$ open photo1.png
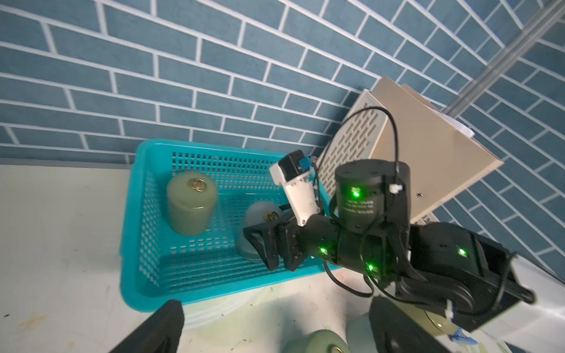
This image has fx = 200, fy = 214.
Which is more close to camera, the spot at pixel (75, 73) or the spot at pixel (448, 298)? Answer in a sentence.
Between the spot at pixel (75, 73) and the spot at pixel (448, 298), the lens is nearest to the spot at pixel (448, 298).

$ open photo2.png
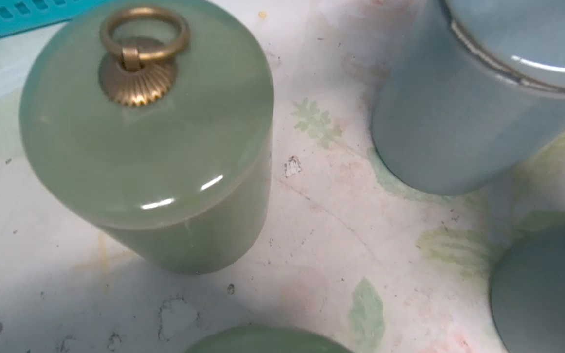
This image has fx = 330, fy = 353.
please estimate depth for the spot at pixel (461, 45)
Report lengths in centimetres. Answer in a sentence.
From the look of it, the spot at pixel (461, 45) is 11.8 cm from the camera.

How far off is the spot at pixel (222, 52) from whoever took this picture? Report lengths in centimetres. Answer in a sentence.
The spot at pixel (222, 52) appears at a camera distance of 10.1 cm.

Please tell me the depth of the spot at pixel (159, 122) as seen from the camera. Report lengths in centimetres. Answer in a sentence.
Seen from the camera, the spot at pixel (159, 122) lies at a depth of 9.0 cm.

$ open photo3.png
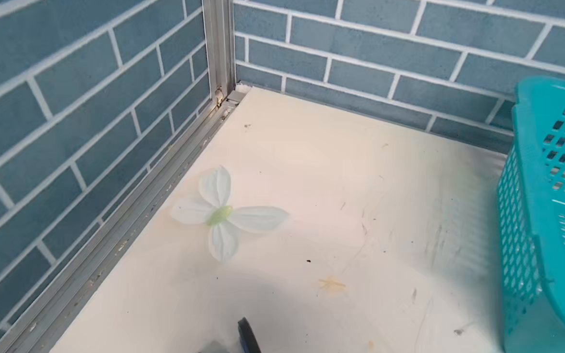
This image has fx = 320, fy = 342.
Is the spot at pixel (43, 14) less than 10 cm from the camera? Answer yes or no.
No.

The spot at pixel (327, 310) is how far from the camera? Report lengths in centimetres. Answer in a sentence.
The spot at pixel (327, 310) appears at a camera distance of 26.8 cm.

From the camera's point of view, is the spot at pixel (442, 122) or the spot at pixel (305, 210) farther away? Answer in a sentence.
In this photo, of the spot at pixel (305, 210) and the spot at pixel (442, 122), the more distant one is the spot at pixel (442, 122).

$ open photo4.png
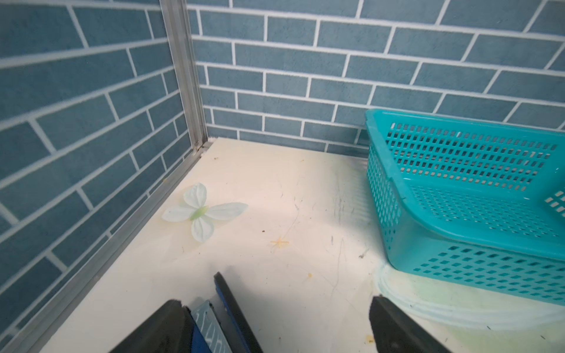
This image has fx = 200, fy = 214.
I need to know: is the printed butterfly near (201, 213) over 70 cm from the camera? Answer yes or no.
No.

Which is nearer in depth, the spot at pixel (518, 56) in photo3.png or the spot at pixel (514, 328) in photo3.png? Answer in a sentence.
Depth-wise, of the spot at pixel (518, 56) in photo3.png and the spot at pixel (514, 328) in photo3.png, the nearer is the spot at pixel (514, 328) in photo3.png.

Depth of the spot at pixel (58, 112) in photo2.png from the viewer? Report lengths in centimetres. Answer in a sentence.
The range from the camera to the spot at pixel (58, 112) in photo2.png is 9.2 cm.

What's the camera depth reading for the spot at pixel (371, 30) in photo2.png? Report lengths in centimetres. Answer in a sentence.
The estimated depth of the spot at pixel (371, 30) in photo2.png from the camera is 22.7 cm.

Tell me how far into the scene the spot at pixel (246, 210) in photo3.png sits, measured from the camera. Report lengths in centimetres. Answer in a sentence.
The image puts the spot at pixel (246, 210) in photo3.png at a depth of 33.1 cm.

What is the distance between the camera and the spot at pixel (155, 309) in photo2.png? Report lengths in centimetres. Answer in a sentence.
From the lens, the spot at pixel (155, 309) in photo2.png is about 15.2 cm away.

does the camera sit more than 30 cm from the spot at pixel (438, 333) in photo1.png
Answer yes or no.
Yes.

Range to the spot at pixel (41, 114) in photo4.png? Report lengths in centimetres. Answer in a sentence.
The z-distance from the camera to the spot at pixel (41, 114) in photo4.png is 20.4 cm.

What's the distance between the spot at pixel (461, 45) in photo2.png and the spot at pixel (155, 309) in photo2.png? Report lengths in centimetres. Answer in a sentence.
Measured in 3D, the distance from the spot at pixel (461, 45) in photo2.png to the spot at pixel (155, 309) in photo2.png is 16.2 cm.

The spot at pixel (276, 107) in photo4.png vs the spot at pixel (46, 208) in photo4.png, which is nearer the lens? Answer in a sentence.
Checking the spot at pixel (276, 107) in photo4.png against the spot at pixel (46, 208) in photo4.png, the one with less depth is the spot at pixel (46, 208) in photo4.png.

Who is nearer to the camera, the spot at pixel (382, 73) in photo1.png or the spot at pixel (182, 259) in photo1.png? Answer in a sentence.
Depth-wise, of the spot at pixel (382, 73) in photo1.png and the spot at pixel (182, 259) in photo1.png, the nearer is the spot at pixel (182, 259) in photo1.png.

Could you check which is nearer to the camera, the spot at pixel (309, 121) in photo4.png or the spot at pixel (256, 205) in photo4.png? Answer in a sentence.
Comparing the spot at pixel (309, 121) in photo4.png with the spot at pixel (256, 205) in photo4.png, the nearer to the camera is the spot at pixel (256, 205) in photo4.png.

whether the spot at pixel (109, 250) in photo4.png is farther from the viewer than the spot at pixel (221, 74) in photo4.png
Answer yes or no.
No.

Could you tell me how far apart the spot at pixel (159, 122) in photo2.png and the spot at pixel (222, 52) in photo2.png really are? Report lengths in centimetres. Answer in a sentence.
A string stretched from the spot at pixel (159, 122) in photo2.png to the spot at pixel (222, 52) in photo2.png would measure 2.8 cm.

